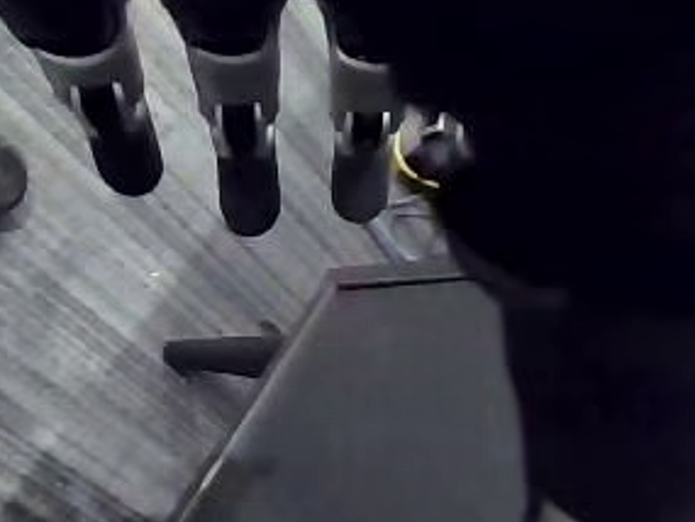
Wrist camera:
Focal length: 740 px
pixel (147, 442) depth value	64.9 centimeters
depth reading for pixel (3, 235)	58.1 centimeters
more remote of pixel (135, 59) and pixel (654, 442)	pixel (135, 59)
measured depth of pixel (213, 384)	69.5 centimeters
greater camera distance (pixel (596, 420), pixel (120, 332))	pixel (120, 332)
